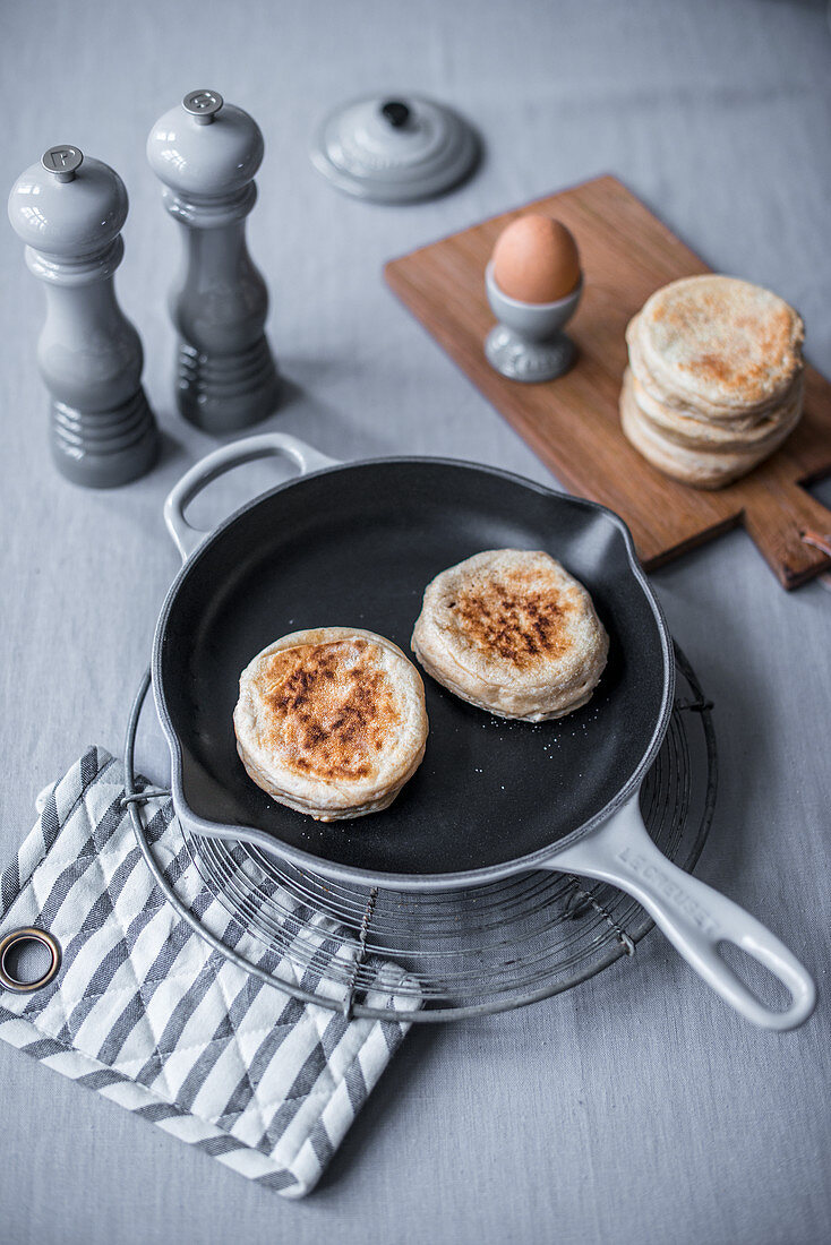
**Question:** Please work out how wide the toasted muffin in pan at <512, 634> is.
(A) 13 mm
(B) 47 mm
(C) 25 mm
(D) 89 mm
**Answer:** (D) 89 mm

**Question:** How do the white egg cup and the cast iron skillet compare, which is closer to the camera?
(A) the white egg cup
(B) the cast iron skillet
**Answer:** (B) the cast iron skillet

**Question:** Determine whether the english muffin at <332, 721> is narrower than 49 mm.
(A) No
(B) Yes
**Answer:** (A) No

**Question:** The english muffin at <332, 721> — depth?
(A) 1336 mm
(B) 688 mm
(C) 5038 mm
(D) 2595 mm
**Answer:** (B) 688 mm

**Question:** Width of the cast iron skillet please.
(A) 213 mm
(B) 346 mm
(C) 80 mm
(D) 131 mm
**Answer:** (A) 213 mm

**Question:** How far is the ceramic pot lid from me, looking through this camera?
(A) 497 mm
(B) 354 mm
(C) 699 mm
(D) 983 mm
**Answer:** (D) 983 mm

